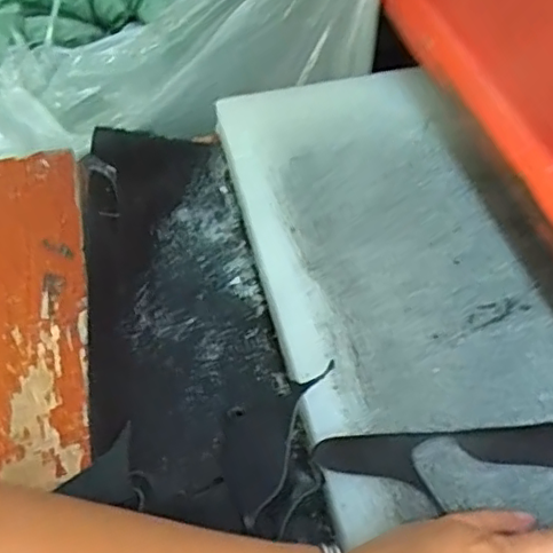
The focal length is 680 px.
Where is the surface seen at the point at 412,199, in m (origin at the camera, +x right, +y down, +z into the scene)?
(0.108, -0.061, 0.535)

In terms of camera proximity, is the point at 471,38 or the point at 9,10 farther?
the point at 9,10

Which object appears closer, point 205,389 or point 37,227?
point 205,389

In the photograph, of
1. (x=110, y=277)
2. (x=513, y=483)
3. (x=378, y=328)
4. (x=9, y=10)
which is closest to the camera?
(x=513, y=483)

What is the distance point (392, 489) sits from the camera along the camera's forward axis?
15.91 inches

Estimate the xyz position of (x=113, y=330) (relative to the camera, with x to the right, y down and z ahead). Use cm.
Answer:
(-11.7, 3.8, 48.9)

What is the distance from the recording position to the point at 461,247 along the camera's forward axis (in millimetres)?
511

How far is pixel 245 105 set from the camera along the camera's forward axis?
1.967 ft

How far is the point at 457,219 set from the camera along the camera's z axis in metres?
0.527

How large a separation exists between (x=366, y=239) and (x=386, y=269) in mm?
31

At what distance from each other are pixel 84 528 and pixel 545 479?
10.43 inches

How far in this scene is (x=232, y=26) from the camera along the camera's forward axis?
61.3 centimetres

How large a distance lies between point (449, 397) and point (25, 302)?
30.6 cm

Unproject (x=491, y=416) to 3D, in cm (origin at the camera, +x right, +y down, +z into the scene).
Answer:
(13.6, 8.8, 43.1)

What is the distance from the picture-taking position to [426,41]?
0.560m

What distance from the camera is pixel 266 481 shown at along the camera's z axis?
43.1 cm

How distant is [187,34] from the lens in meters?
0.695

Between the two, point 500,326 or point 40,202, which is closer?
point 500,326

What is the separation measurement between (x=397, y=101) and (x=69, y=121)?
410 millimetres

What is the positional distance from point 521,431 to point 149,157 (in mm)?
366

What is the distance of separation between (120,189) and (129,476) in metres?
0.240

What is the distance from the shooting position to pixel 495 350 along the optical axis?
0.461 m

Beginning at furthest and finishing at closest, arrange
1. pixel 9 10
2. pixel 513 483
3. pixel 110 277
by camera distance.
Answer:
pixel 9 10 > pixel 110 277 > pixel 513 483
